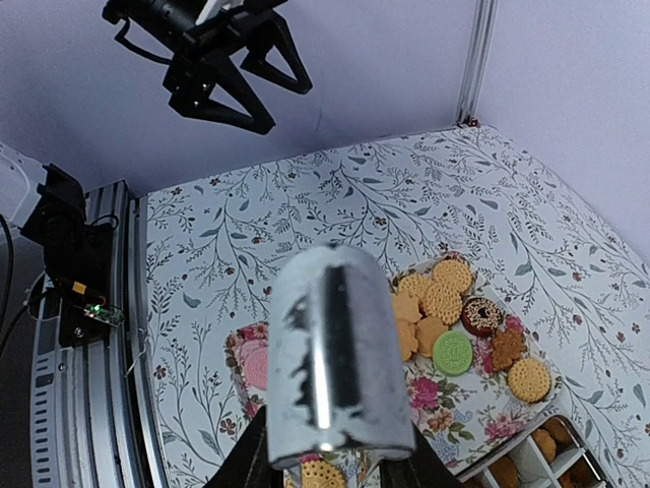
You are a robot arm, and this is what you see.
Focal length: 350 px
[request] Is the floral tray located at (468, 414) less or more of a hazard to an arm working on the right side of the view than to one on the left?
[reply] More.
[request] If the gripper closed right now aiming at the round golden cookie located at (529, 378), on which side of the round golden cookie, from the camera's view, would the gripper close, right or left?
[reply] Left.
